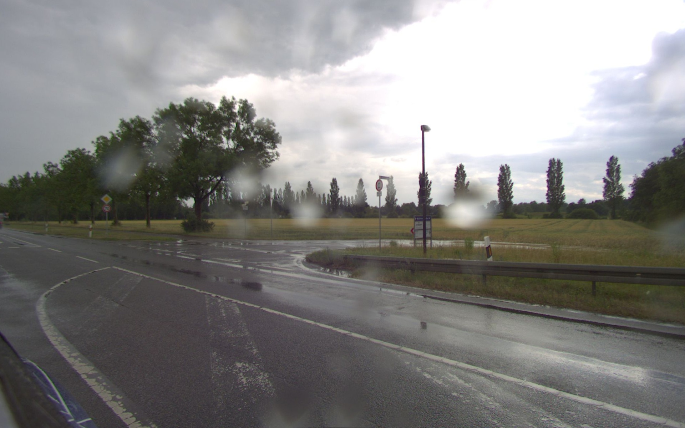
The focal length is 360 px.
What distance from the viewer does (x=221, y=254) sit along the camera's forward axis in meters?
15.9

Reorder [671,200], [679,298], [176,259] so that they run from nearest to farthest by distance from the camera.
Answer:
1. [679,298]
2. [176,259]
3. [671,200]

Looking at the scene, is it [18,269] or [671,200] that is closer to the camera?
[18,269]

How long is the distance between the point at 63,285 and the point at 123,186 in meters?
36.6

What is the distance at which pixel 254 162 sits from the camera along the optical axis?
110 feet

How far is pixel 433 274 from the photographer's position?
9.44 meters

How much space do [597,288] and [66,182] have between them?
5789cm

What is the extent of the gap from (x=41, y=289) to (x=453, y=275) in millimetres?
9427

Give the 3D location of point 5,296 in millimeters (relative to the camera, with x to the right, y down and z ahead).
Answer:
(-6402, 1571, 6864)

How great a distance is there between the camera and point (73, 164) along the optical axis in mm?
48107

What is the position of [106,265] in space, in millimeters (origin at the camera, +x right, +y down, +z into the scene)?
(-7400, 1654, 11390)

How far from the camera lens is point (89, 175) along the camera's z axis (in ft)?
166

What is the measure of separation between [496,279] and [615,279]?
2.58 metres

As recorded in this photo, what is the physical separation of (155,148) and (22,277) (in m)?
24.4

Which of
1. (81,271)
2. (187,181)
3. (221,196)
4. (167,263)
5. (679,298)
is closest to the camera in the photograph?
(679,298)

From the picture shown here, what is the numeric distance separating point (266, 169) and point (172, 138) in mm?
9628

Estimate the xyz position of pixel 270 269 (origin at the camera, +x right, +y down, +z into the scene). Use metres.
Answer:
(-2.01, 1.66, 10.73)

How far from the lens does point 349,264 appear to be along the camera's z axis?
1175 centimetres

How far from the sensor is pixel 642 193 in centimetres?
6469

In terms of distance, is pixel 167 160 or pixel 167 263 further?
pixel 167 160

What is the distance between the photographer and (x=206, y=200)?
114 feet

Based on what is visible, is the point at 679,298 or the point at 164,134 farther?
the point at 164,134

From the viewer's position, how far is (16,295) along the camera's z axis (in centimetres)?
696
